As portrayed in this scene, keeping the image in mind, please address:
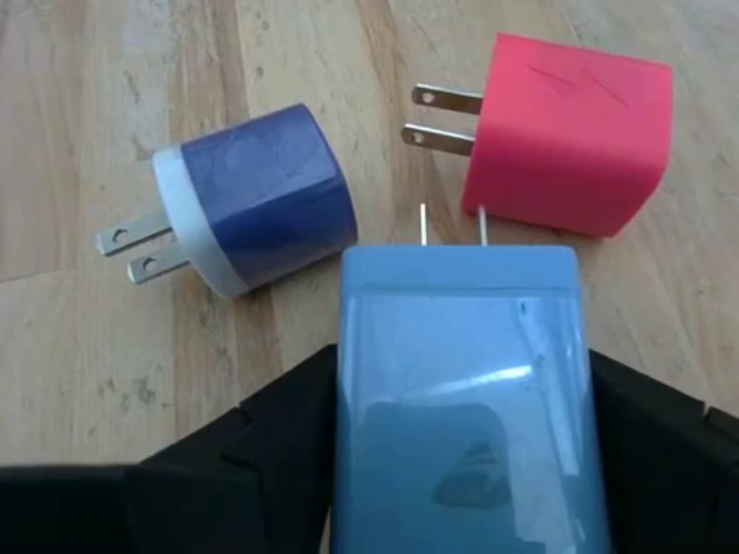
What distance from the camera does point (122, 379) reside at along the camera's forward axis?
4.53 inches

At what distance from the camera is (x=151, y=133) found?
140mm

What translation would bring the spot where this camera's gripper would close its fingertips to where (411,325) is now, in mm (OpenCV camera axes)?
(-11, -11, -22)

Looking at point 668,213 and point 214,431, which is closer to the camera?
point 214,431

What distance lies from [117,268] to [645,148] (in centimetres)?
12.2

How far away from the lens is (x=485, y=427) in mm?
79

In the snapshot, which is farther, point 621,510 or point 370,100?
point 370,100

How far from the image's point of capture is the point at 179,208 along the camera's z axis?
0.10 meters

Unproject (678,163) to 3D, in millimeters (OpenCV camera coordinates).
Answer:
(83, -31, 128)

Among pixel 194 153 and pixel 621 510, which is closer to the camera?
pixel 621 510

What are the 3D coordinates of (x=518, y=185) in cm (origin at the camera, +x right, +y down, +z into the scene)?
(3.3, -2.0, 10.9)

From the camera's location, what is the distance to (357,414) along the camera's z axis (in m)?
0.08

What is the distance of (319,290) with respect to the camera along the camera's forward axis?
4.74 inches

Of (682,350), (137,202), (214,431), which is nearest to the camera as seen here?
(214,431)

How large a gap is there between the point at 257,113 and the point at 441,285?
0.08 m

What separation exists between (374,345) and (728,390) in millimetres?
85

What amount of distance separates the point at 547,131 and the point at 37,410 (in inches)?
4.90

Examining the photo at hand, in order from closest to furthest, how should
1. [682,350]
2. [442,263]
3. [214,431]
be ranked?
[214,431], [442,263], [682,350]

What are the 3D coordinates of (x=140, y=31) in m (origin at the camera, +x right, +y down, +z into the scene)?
(-0.068, -0.074, 0.153)

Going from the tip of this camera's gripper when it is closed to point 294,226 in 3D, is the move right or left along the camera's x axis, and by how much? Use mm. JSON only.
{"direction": "left", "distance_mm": 33}

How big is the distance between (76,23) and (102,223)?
2.78 inches

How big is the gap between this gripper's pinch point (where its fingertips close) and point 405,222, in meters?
0.04

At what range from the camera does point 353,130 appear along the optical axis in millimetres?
137

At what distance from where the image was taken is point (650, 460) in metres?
0.07

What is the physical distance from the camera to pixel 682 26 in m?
0.15

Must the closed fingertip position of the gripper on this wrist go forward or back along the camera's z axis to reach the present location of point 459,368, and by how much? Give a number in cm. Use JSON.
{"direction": "back", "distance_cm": 2.6}
